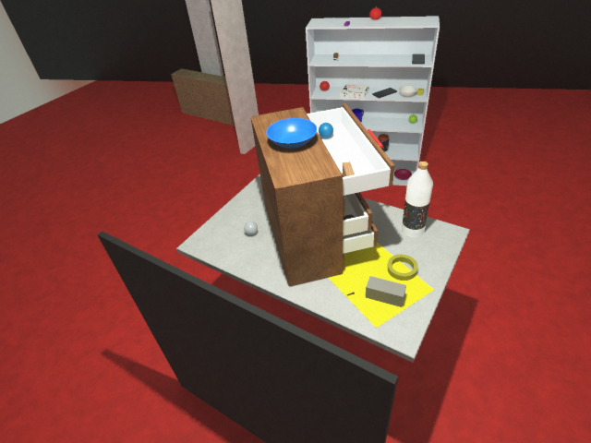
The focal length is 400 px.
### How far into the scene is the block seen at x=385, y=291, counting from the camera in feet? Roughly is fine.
4 feet

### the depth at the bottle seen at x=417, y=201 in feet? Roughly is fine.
5 feet

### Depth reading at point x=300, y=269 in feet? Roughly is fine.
4 feet

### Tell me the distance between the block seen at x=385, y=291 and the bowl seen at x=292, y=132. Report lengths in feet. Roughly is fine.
2 feet

